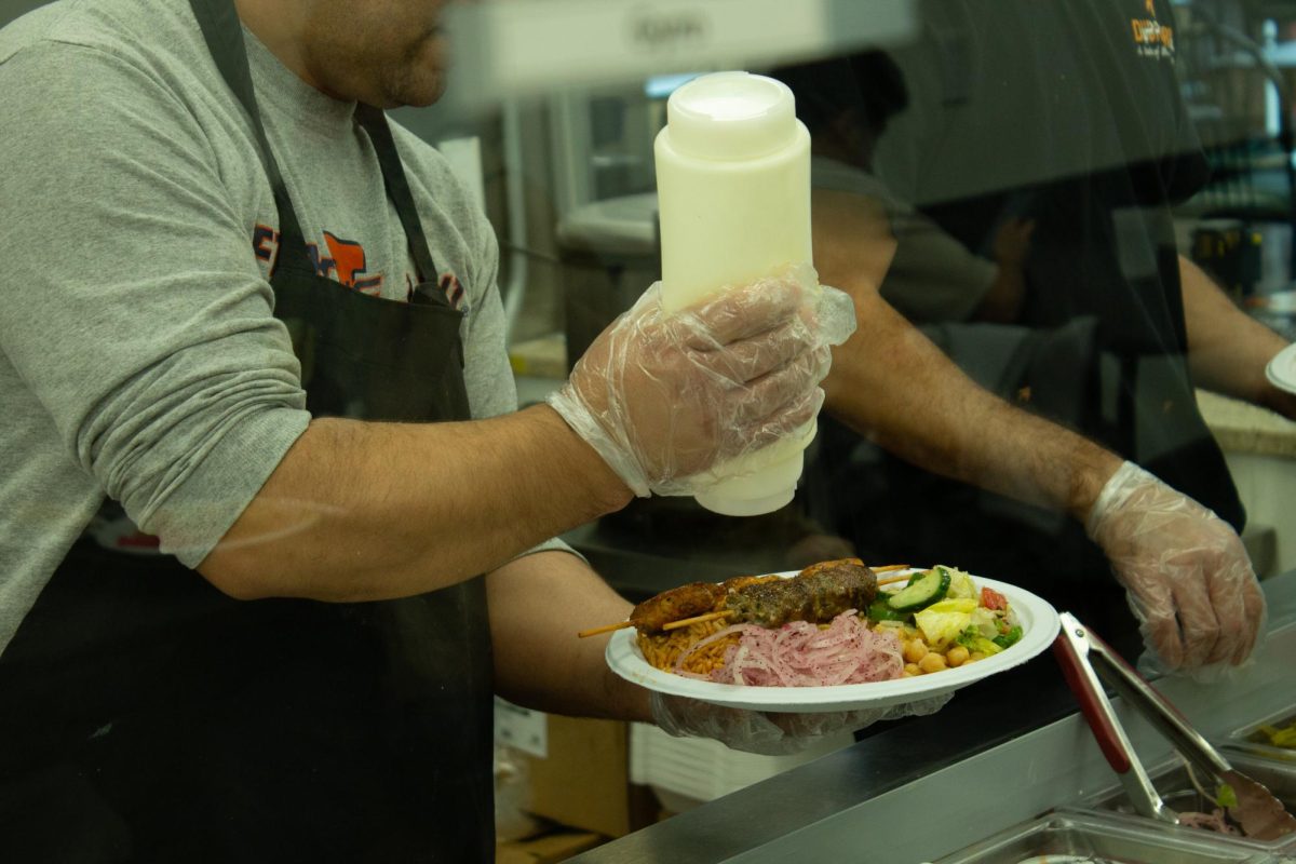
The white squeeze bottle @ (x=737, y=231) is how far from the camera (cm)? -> 117.3 cm
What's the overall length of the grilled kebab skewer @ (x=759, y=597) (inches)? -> 8.5 in
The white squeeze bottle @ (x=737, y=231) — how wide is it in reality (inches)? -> 3.1 in
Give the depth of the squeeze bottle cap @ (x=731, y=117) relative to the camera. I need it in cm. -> 116.0 cm
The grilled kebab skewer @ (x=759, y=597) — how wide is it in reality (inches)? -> 1.3 in
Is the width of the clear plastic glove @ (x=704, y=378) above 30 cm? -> No
